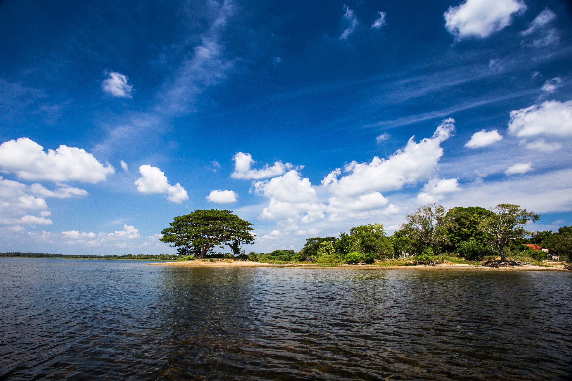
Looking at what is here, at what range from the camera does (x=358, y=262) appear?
224 ft

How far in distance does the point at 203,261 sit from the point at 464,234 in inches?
3042

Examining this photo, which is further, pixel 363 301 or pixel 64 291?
pixel 64 291

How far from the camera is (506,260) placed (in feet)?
176

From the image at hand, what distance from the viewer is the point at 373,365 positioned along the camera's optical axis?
313 inches

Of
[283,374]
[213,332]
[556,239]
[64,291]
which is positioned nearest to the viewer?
[283,374]

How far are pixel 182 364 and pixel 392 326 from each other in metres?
9.74

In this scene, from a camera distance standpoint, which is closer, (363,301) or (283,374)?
(283,374)

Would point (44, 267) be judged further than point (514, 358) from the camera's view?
Yes

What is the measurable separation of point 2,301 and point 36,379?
55.0 ft

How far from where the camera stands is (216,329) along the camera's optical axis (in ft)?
38.3

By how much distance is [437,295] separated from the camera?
20.4 m

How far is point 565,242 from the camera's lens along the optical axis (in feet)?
211

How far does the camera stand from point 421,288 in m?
24.3

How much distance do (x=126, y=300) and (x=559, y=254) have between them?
11224cm

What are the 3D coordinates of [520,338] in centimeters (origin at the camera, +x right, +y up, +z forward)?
(1021, -643, 1064)

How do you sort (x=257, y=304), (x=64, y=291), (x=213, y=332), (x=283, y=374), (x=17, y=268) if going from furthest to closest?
1. (x=17, y=268)
2. (x=64, y=291)
3. (x=257, y=304)
4. (x=213, y=332)
5. (x=283, y=374)

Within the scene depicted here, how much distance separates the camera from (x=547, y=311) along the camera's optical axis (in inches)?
598

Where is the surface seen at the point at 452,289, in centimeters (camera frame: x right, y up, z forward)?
(1594, -950, 2344)

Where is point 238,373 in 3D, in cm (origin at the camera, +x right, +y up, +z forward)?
(-144, -557, 743)

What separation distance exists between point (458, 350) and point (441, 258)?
6175cm

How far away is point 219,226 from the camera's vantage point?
260 ft

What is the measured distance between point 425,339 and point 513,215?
57.7 metres
